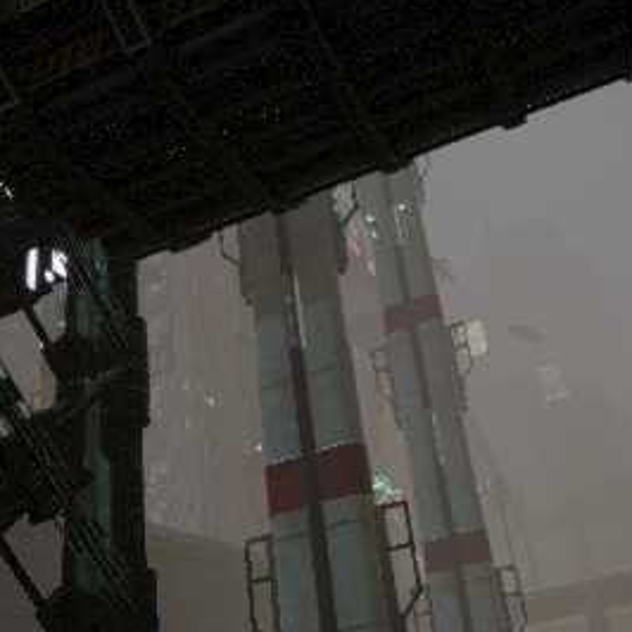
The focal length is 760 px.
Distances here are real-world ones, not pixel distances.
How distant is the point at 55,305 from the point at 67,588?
30.3 m

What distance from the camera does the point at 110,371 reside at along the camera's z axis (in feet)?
29.9

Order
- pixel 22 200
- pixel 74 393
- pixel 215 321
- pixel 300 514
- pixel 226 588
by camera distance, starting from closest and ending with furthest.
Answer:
pixel 22 200 < pixel 74 393 < pixel 300 514 < pixel 226 588 < pixel 215 321

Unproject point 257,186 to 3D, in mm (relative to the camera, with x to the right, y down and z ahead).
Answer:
(-536, -1254, 8119)

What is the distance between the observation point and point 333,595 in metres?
14.1

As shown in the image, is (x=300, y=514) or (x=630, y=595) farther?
(x=630, y=595)

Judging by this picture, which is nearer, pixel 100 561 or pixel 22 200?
pixel 100 561

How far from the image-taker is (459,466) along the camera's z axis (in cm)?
2492

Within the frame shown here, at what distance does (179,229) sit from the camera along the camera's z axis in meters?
8.77

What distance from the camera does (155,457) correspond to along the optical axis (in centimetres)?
5541

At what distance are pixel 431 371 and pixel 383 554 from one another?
13141 millimetres

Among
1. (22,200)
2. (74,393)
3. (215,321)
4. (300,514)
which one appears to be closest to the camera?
(22,200)

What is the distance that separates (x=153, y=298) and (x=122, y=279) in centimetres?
5320

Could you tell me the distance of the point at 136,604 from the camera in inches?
300

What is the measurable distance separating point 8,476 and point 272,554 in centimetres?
927

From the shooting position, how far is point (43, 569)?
2462 centimetres

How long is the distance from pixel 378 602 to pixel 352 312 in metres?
54.1

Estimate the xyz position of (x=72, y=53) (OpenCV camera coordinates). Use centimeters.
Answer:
(-197, -213, 703)

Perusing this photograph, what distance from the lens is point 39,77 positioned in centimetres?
717

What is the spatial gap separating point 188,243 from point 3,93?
255 centimetres

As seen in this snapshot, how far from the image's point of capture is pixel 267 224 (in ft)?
61.6

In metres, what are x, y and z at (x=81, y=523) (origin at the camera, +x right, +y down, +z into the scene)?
(-2.22, 2.06, 7.50)
